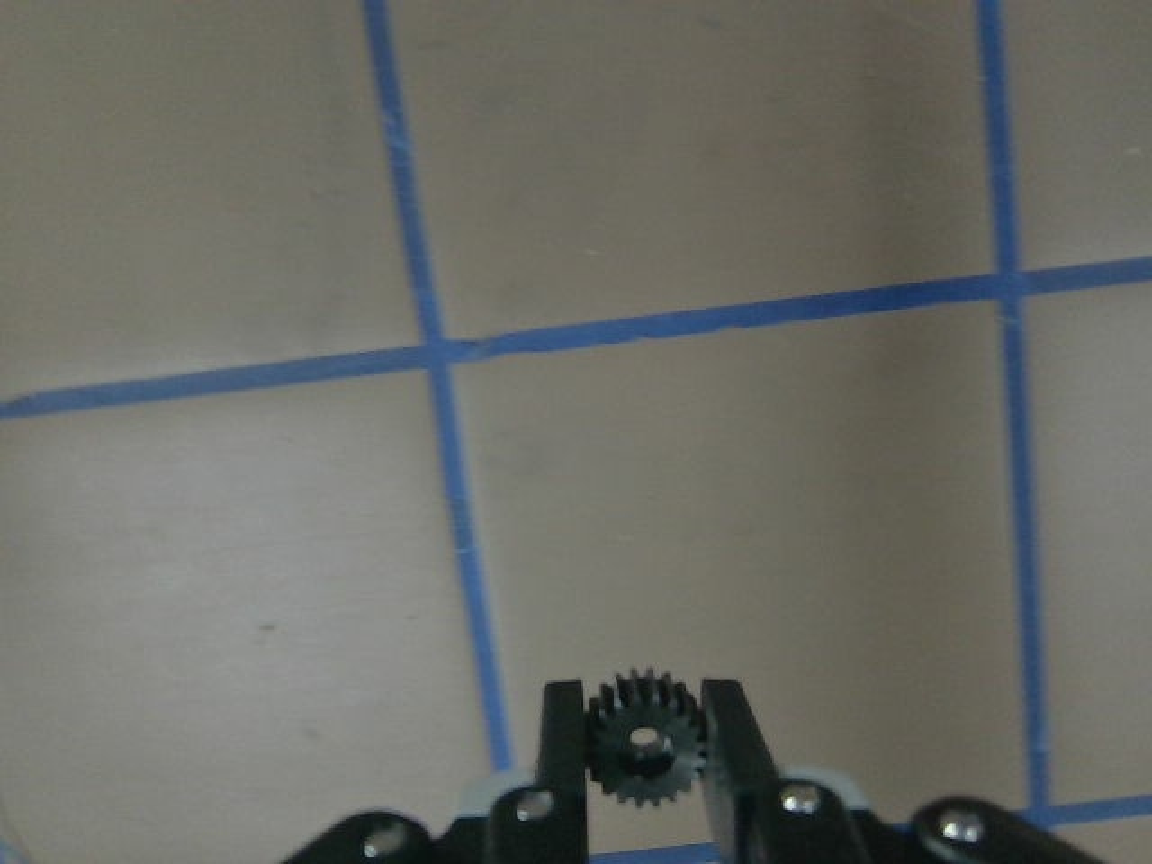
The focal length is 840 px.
1. How wide is the small black bearing gear located at (645, 720) where the fingers would close on it?
A) 0.02 metres
B) 0.03 metres
A
2. How much distance separates the camera from the small black bearing gear located at (645, 720)?
A) 0.14 metres
B) 0.27 metres
A
